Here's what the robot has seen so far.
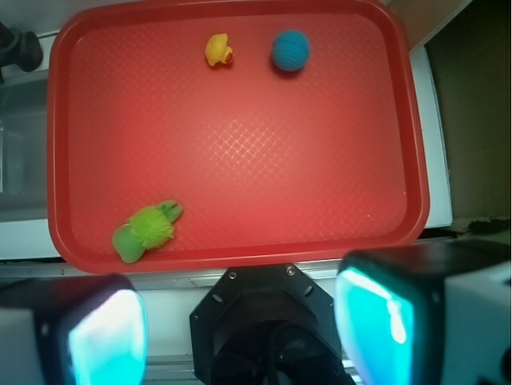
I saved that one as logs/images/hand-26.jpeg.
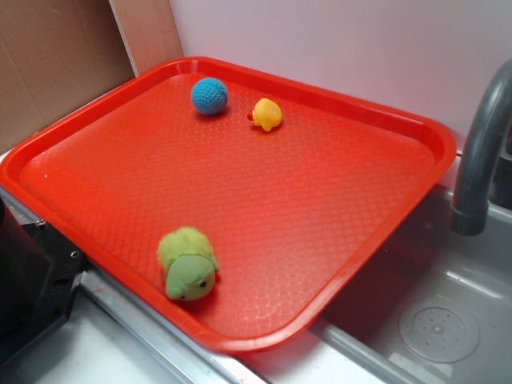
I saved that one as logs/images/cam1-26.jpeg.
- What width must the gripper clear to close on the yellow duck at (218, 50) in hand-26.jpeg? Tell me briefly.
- I'd say 28 millimeters.
